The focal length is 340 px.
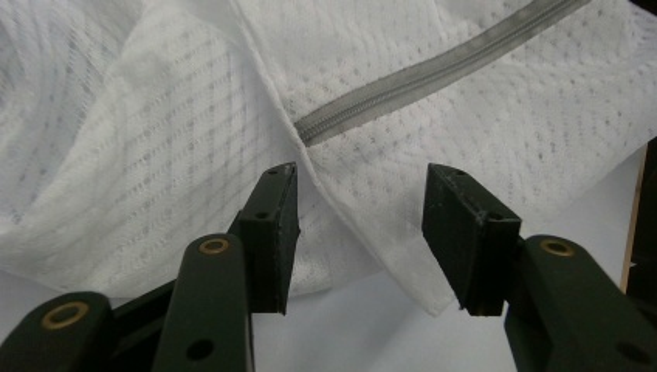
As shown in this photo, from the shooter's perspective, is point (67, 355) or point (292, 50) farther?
point (292, 50)

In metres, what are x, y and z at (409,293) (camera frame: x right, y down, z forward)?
(0.035, 0.046, 0.144)

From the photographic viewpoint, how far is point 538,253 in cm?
7.0

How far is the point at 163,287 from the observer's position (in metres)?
0.071

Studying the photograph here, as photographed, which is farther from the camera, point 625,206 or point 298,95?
point 625,206

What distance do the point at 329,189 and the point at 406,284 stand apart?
0.169ft

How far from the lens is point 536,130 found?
0.567 feet

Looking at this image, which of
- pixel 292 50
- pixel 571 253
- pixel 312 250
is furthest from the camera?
pixel 292 50

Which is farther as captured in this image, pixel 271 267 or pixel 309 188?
pixel 309 188

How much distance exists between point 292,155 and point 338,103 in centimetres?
3.4

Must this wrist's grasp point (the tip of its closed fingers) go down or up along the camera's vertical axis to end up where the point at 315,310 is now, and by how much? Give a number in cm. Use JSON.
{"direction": "down", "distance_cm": 4.2}

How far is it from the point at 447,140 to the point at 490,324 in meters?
0.095

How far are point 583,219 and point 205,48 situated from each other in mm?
266

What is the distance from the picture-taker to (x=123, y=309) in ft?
0.215

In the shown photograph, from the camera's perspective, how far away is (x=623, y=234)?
0.828 feet

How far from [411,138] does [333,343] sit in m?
0.099

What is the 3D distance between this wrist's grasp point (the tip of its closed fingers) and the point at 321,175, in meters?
0.035

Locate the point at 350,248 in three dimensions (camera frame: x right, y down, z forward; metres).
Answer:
(0.009, 0.025, 0.137)

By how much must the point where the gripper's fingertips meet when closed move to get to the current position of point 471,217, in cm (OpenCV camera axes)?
(2.4, 0.0, -3.4)

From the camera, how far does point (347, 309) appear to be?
139 millimetres

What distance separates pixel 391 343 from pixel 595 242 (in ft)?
0.619

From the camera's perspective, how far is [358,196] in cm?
14.5

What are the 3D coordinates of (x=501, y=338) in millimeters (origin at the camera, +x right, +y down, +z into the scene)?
(86, 76, 167)

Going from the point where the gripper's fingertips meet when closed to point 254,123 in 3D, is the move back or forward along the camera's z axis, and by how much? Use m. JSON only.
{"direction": "forward", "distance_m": 0.027}

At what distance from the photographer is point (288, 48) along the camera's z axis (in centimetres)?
16.2

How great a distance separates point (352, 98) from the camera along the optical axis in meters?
0.159

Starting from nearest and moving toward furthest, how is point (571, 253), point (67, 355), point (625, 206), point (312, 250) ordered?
1. point (67, 355)
2. point (571, 253)
3. point (312, 250)
4. point (625, 206)
